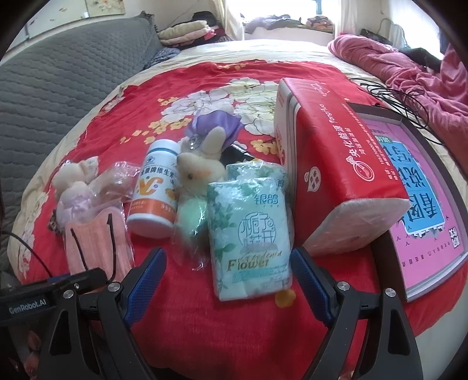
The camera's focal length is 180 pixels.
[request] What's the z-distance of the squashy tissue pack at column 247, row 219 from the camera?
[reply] The squashy tissue pack at column 247, row 219 sits 10.9cm from the camera.
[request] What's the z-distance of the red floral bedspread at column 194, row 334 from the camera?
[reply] The red floral bedspread at column 194, row 334 sits 10.8cm from the camera.
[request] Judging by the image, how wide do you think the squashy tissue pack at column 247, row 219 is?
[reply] The physical width of the squashy tissue pack at column 247, row 219 comes out to 5.2cm.
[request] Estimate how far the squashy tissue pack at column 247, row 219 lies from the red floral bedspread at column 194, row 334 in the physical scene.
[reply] The distance of the red floral bedspread at column 194, row 334 from the squashy tissue pack at column 247, row 219 is about 9.9cm.
